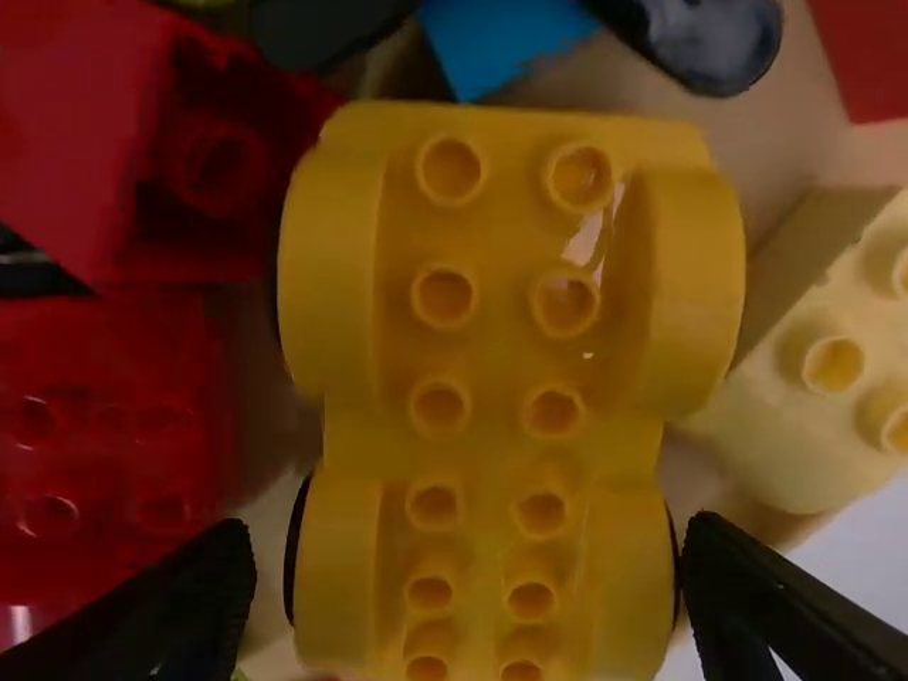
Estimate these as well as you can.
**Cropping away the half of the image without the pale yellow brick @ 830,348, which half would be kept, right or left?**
Right

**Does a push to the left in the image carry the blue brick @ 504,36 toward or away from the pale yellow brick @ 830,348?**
Away from

